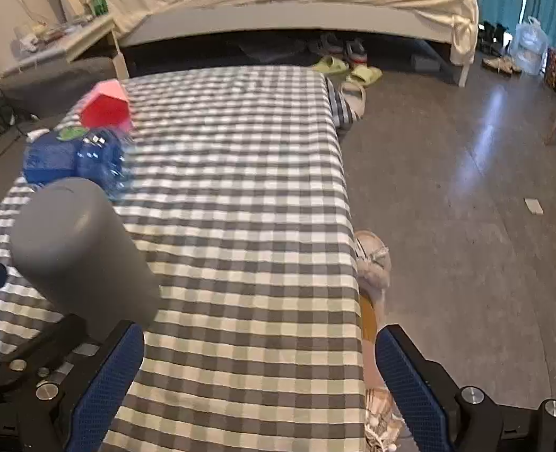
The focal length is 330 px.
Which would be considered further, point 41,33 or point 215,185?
point 41,33

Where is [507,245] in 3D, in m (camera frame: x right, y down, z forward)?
(0.730, 0.055, 0.848)

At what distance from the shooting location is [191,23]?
4.331ft

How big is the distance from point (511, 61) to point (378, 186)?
199.7 centimetres

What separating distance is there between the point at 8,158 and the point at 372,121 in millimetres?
1321

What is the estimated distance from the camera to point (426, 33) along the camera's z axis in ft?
4.244

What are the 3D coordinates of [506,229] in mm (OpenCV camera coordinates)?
(758, 4, 889)

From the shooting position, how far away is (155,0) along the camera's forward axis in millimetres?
1241

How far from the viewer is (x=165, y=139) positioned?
1.132 feet

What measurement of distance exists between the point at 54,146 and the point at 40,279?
175 millimetres

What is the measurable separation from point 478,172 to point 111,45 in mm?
1727

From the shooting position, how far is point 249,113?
37.3 centimetres

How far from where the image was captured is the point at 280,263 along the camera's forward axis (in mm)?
238

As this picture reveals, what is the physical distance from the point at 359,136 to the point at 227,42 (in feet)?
3.879

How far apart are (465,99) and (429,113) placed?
0.358 metres

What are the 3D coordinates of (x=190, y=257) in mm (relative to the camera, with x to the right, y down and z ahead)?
(-67, 24, 244)

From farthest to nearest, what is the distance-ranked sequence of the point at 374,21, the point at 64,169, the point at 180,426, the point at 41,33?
1. the point at 374,21
2. the point at 41,33
3. the point at 64,169
4. the point at 180,426

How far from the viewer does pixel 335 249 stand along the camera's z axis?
24.4 centimetres

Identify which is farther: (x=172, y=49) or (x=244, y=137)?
(x=172, y=49)

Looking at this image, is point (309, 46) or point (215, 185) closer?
point (215, 185)

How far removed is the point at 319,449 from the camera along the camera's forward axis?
0.154 meters

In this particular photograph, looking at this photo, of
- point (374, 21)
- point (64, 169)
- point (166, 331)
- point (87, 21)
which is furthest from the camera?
point (374, 21)

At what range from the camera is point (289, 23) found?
1330 mm
